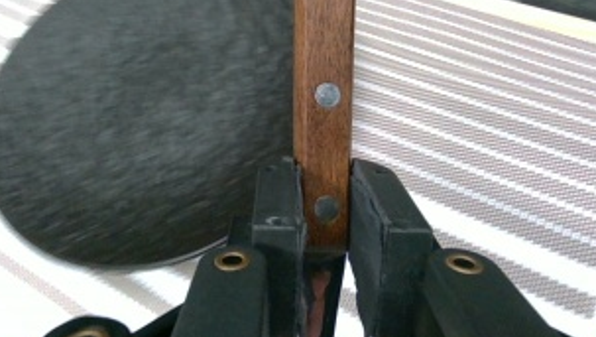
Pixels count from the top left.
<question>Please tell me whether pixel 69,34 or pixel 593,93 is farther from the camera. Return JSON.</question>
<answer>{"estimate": "pixel 69,34"}</answer>
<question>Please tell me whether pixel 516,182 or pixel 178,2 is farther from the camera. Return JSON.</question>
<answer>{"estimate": "pixel 178,2"}</answer>
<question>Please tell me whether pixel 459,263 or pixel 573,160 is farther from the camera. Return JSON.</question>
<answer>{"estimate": "pixel 573,160"}</answer>
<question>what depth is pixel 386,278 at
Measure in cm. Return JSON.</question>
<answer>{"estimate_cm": 7.3}</answer>
